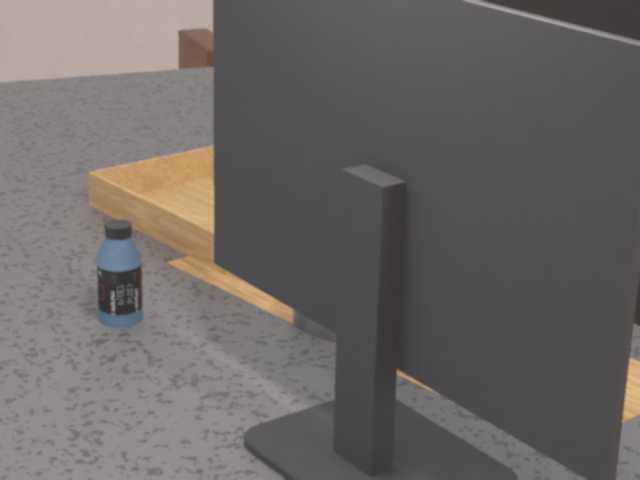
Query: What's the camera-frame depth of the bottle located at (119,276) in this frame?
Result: 4.9 ft.
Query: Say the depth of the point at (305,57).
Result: 4.0 ft.
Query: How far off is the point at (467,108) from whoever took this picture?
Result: 3.5 ft.
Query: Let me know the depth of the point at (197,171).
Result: 6.5 ft.
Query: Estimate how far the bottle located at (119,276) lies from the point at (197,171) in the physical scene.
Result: 1.7 ft.
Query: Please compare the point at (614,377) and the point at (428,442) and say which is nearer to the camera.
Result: The point at (614,377).
